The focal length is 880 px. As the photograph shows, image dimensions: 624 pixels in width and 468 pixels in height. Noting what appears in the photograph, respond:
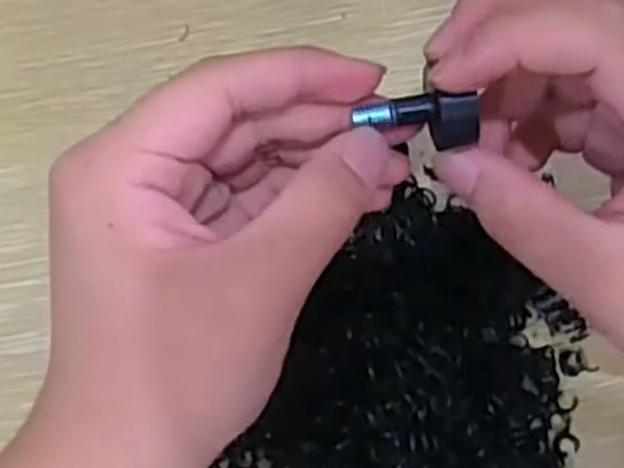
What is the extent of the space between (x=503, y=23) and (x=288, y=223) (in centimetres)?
7.1

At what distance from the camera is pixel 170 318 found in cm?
21.3

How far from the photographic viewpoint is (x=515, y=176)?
243 mm

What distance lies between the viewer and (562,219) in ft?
0.775

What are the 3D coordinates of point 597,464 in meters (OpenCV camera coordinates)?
(0.096, 0.078, 0.290)

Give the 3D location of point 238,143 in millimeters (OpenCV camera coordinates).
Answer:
(-20, -25, 246)

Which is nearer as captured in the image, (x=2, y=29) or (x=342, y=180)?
(x=342, y=180)

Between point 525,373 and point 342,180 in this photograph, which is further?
point 525,373

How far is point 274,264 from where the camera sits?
0.215m

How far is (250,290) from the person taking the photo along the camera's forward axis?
0.213m

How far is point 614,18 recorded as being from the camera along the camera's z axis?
0.209 metres

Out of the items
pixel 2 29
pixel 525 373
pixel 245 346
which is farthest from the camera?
pixel 2 29

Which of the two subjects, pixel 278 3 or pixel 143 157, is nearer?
pixel 143 157

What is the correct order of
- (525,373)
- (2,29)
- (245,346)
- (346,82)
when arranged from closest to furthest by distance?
(245,346) → (346,82) → (525,373) → (2,29)

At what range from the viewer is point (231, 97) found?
22.6 centimetres

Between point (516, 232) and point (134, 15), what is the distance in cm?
20.4

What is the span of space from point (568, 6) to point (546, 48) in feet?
0.036

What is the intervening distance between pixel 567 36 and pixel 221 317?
0.106 meters

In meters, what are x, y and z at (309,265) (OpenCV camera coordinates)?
(-0.001, 0.008, 0.218)

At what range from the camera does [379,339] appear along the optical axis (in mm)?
274

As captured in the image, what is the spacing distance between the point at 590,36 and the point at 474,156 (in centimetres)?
5.0

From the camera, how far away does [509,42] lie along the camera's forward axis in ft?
0.705

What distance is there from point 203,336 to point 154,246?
0.081 ft
